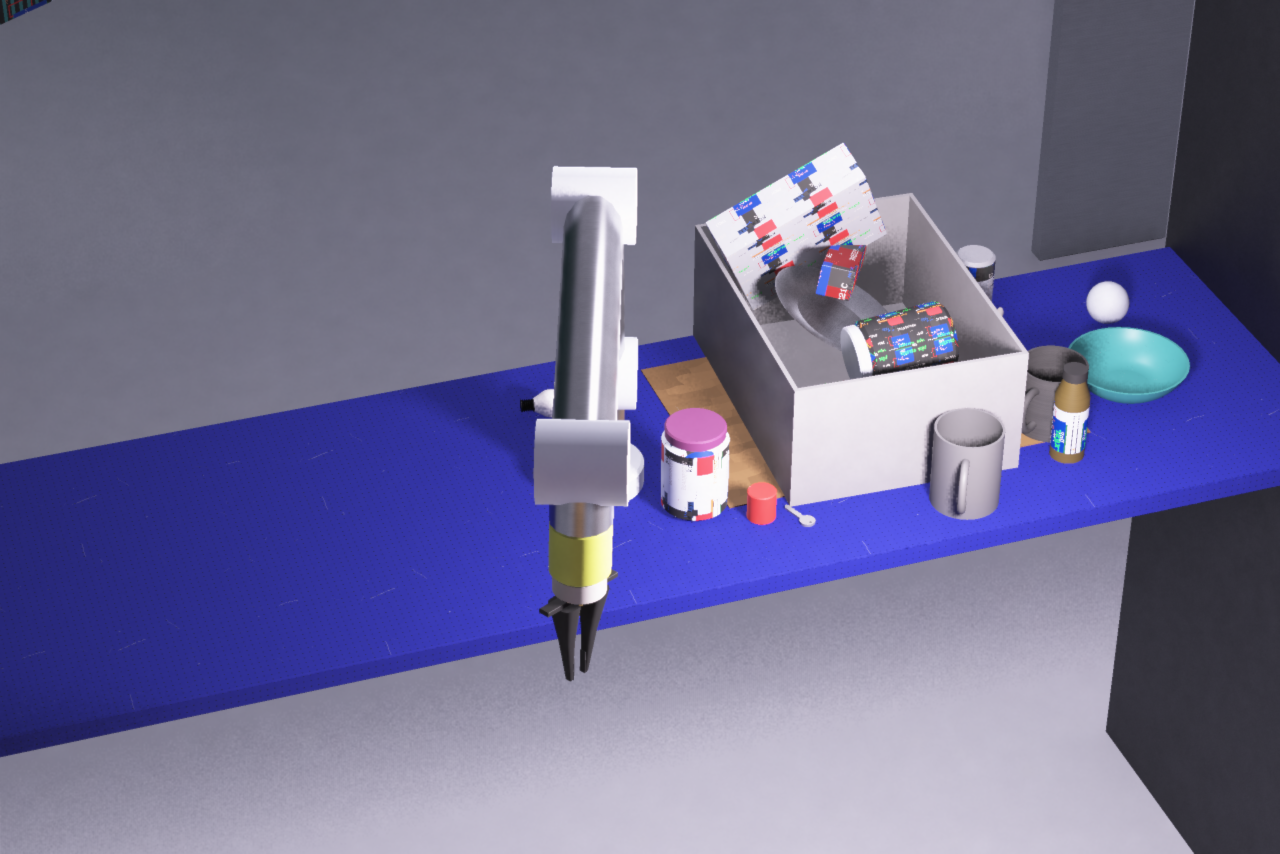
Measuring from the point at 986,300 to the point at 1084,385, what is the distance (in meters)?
0.164

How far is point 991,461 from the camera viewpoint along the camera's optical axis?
11.798 ft

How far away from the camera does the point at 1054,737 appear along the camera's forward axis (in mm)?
4669

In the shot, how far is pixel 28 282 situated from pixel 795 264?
2376 millimetres

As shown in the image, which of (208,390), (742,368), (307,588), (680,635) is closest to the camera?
(307,588)

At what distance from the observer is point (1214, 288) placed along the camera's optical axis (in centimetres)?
405.7

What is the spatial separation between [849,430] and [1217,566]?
0.833 m

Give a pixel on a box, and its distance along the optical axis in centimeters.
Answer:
(796, 223), 372.7 centimeters

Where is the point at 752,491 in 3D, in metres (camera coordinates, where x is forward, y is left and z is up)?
(3.614, -0.136, -0.078)

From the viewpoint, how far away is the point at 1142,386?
3869mm

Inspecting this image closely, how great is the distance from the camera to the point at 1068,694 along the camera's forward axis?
475.5 cm

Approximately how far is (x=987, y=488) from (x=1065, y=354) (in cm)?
26.5

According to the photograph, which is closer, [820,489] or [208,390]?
[820,489]

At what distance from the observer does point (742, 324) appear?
12.244ft

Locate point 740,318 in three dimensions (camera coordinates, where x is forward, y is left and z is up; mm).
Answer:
(3737, -126, 136)

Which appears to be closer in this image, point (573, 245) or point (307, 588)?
point (573, 245)

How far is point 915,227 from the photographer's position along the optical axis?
12.914 feet

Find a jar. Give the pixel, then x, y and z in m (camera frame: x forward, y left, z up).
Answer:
(694, 464), at (3.572, -0.065, -0.045)

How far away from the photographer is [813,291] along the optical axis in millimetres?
3811
